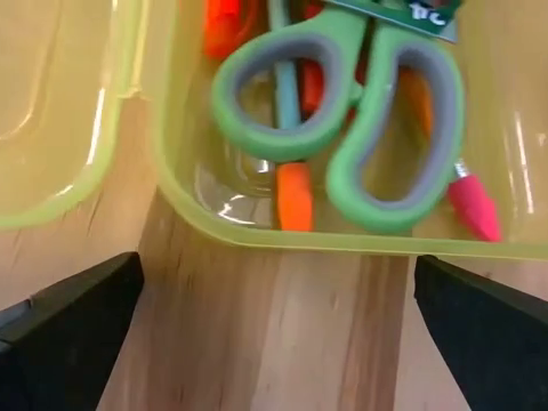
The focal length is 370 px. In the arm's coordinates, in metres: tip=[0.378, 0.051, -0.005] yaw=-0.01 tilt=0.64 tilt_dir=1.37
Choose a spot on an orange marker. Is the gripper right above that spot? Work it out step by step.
Orange marker: at (293, 188)
Spot straight below the gripper: (277, 276)
Gap right in the picture ≈ 0.002 m
Gap up in the picture ≈ 0.024 m
Picture right, in the arm's axes = (cos(yaw), sin(yaw)) = (cos(-0.01), sin(-0.01)) = (1.000, -0.010)
Picture up, in the arm's axes = (-sin(yaw), cos(yaw)) = (0.010, 1.000)
Move = gap right · picture right + gap up · picture up = 0.002 · (1.000, -0.010) + 0.024 · (0.010, 1.000) = (0.002, 0.024) m
New position = tip + move = (0.378, 0.051) + (0.002, 0.024) = (0.380, 0.075) m
Length of the move = √(0.002² + 0.024²) = 0.024 m
Lined up (within 0.02 m)? 0.024 ≥ 0.02, so no
